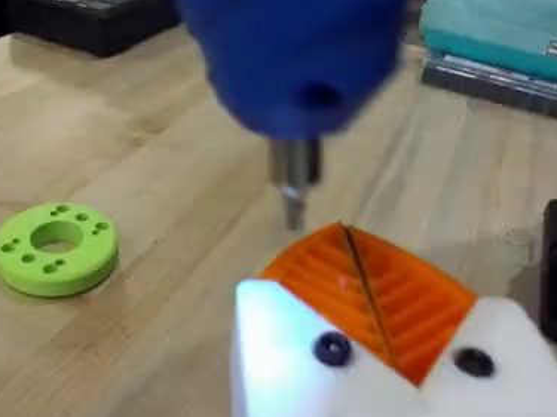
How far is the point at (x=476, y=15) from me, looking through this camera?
roughly 77.6 centimetres

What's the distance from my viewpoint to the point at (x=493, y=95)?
roughly 77.7 centimetres

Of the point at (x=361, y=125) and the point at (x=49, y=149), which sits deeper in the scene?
the point at (x=361, y=125)

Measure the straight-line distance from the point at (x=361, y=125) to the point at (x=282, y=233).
roughly 24.7 centimetres

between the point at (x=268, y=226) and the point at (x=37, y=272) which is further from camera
the point at (x=268, y=226)

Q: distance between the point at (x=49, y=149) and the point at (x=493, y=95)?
roughly 58.5 centimetres

